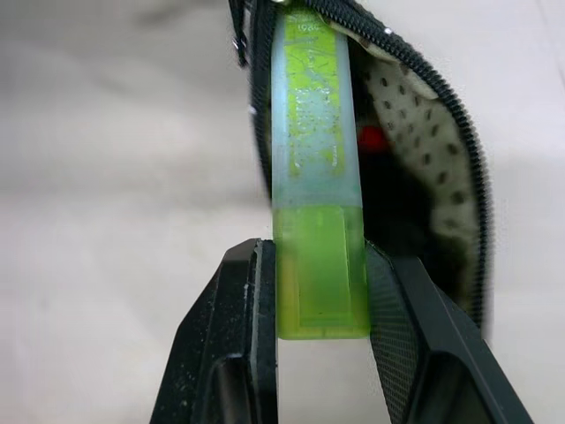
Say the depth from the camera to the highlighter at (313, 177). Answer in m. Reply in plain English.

The highlighter at (313, 177) has a depth from the camera of 0.093 metres.

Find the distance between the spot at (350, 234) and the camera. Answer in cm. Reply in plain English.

The z-distance from the camera to the spot at (350, 234) is 8.9 centimetres.

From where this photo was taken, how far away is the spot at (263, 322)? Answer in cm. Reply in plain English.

The distance from the camera to the spot at (263, 322) is 6.6 centimetres.

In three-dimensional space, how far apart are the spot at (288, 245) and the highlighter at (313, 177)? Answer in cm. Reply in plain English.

Measured point to point, the spot at (288, 245) and the highlighter at (313, 177) are 2.0 centimetres apart.

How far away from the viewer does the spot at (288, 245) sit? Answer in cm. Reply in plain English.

The range from the camera to the spot at (288, 245) is 8.9 centimetres.

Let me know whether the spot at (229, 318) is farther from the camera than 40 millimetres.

Yep.

